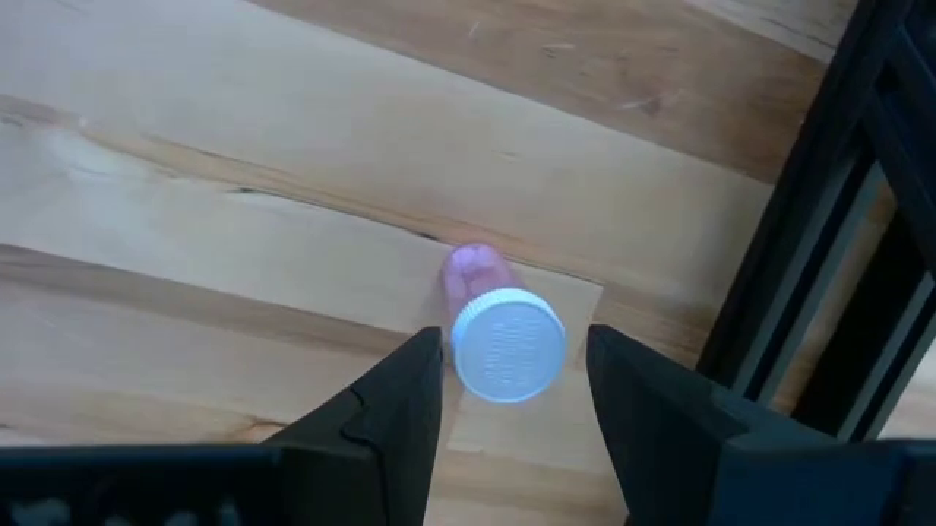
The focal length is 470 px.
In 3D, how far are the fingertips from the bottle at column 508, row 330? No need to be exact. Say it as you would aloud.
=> One centimetre.
